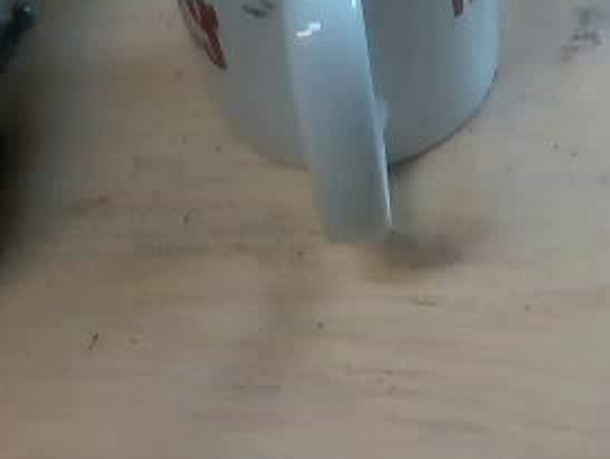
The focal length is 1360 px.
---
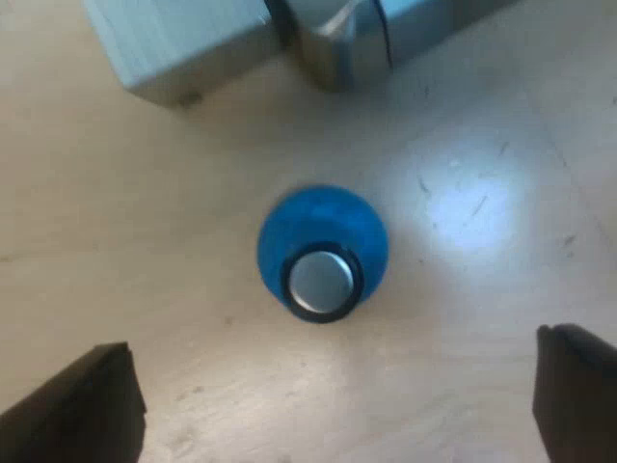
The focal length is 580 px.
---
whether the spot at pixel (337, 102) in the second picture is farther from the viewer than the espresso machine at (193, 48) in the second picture Yes
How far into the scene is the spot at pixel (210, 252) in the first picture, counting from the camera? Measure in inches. Approx. 13.6 inches
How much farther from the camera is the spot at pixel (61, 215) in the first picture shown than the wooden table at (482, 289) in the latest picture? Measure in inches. 5.0 inches
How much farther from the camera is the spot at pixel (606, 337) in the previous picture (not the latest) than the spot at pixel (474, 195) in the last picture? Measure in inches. 3.0 inches
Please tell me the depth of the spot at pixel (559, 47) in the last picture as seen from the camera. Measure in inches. Approx. 8.9 inches
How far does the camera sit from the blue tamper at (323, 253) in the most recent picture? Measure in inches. Approx. 6.5 inches
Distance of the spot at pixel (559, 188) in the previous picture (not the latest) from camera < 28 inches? Yes
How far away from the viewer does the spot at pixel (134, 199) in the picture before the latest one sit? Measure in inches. Approx. 14.2 inches
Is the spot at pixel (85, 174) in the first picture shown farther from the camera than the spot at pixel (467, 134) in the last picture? Yes
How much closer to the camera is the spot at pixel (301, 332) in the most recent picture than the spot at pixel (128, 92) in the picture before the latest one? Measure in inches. 5.7 inches
